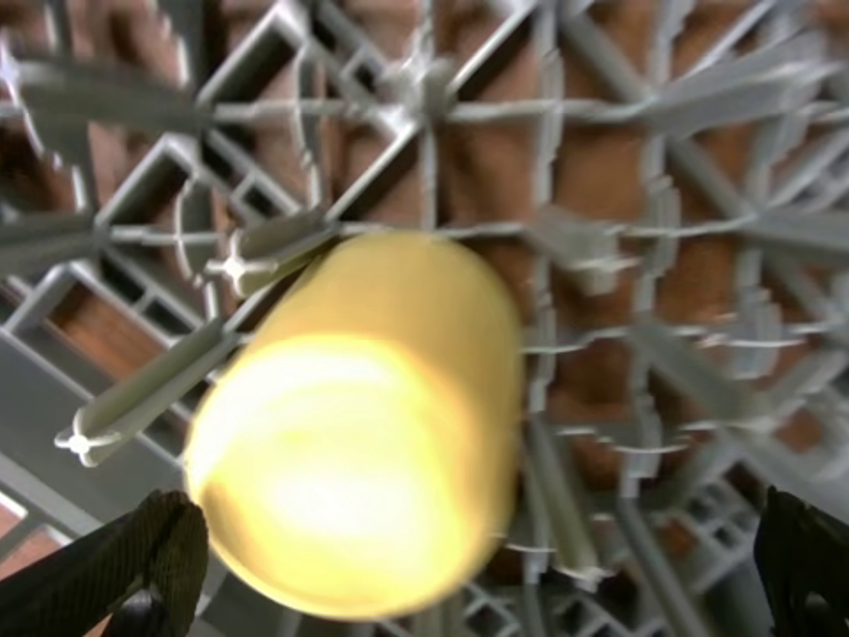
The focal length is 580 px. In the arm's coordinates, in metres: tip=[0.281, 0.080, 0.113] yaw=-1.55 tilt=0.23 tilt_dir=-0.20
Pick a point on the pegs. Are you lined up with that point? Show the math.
Pegs: at (154, 393)
Where the gripper would land: (475, 505)
Error right in the image ≈ -0.079 m
Error up in the image ≈ 0.004 m
Image right, in the arm's axes = (cos(yaw), sin(yaw)) = (cos(-1.55), sin(-1.55)) = (0.021, -1.000)
Image up, in the arm's axes = (-sin(yaw), cos(yaw)) = (1.000, 0.021)
Move = error right × image right + error up × image up = -0.079 × (0.021, -1.000) + 0.004 × (1.000, 0.021) = (0.002, 0.079) m
New position = tip + move = (0.281, 0.080) + (0.002, 0.079) = (0.283, 0.159) m
Distance to move = √(0.002² + 0.079²) = 0.079 m
Lined up (within 0.02 m)? 0.079 ≥ 0.02, so no
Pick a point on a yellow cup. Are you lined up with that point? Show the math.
Yellow cup: at (358, 425)
Where the gripper would land: (475, 505)
Error right in the image ≈ -0.020 m
Error up in the image ≈ 0.015 m
Image right, in the arm's axes = (cos(yaw), sin(yaw)) = (cos(-1.55), sin(-1.55)) = (0.021, -1.000)
Image up, in the arm's axes = (-sin(yaw), cos(yaw)) = (1.000, 0.021)
Move = error right × image right + error up × image up = -0.020 × (0.021, -1.000) + 0.015 × (1.000, 0.021) = (0.015, 0.020) m
New position = tip + move = (0.281, 0.080) + (0.015, 0.020) = (0.296, 0.100) m
Distance to move = √(0.015² + 0.020²) = 0.025 m
Lined up (within 0.02 m)? 0.025 ≥ 0.02, so no
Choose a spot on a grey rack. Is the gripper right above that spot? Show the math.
Grey rack: at (713, 230)
Where the gripper would land: (475, 505)
Error right in the image ≈ 0.087 m
Error up in the image ≈ 0.041 m
Image right, in the arm's axes = (cos(yaw), sin(yaw)) = (cos(-1.55), sin(-1.55)) = (0.021, -1.000)
Image up, in the arm's axes = (-sin(yaw), cos(yaw)) = (1.000, 0.021)
Move = error right × image right + error up × image up = 0.087 × (0.021, -1.000) + 0.041 × (1.000, 0.021) = (0.043, -0.086) m
New position = tip + move = (0.281, 0.080) + (0.043, -0.086) = (0.324, -0.006) m
Distance to move = √(0.043² + (-0.086)²) = 0.096 m
Lined up (within 0.02 m)? 0.096 ≥ 0.02, so no
